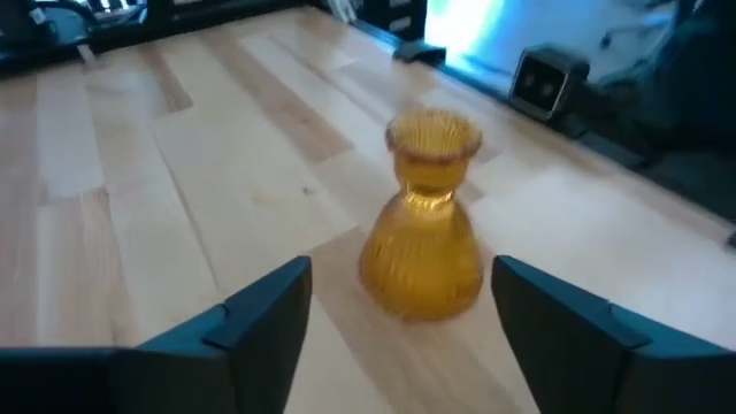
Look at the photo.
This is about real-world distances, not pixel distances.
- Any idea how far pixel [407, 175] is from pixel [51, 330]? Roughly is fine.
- 21 cm
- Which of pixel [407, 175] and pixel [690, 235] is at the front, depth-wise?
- Pixel [407, 175]
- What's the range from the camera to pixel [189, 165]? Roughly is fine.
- 30 cm
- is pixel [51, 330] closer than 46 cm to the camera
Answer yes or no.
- Yes
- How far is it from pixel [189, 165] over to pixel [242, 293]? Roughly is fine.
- 26 cm
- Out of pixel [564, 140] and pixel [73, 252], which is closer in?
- Pixel [73, 252]
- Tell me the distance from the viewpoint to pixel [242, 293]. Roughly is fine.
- 8 cm
